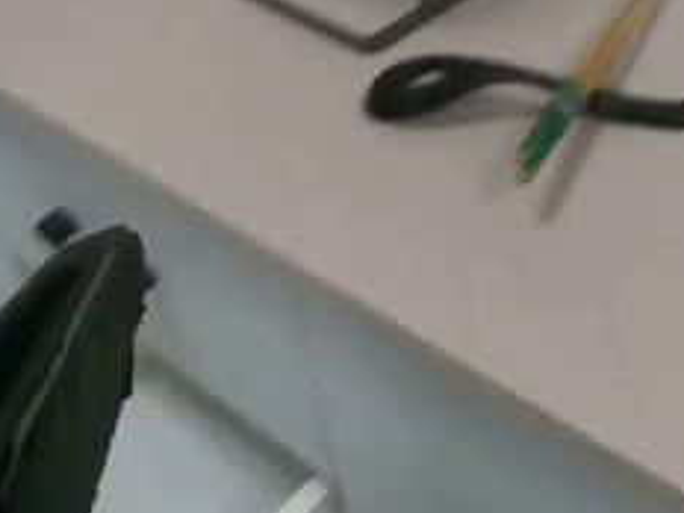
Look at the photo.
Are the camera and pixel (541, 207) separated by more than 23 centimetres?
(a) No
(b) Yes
(b)
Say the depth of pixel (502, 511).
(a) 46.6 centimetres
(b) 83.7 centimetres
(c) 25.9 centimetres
(a)
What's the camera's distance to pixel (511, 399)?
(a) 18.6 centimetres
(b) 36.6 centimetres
(b)
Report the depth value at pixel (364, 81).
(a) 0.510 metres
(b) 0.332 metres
(a)
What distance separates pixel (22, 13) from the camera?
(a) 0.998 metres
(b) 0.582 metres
(b)
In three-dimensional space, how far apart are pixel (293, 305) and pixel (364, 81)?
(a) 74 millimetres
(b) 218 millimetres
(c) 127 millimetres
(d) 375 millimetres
(c)
